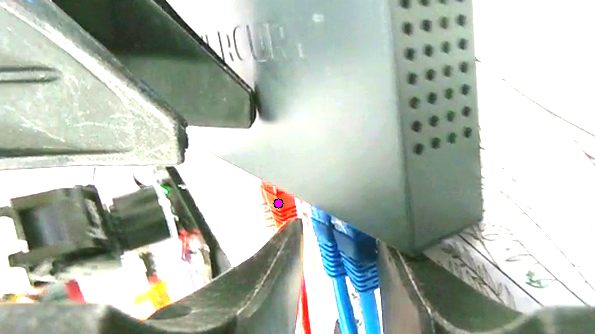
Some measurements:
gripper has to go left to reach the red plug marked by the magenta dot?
yes
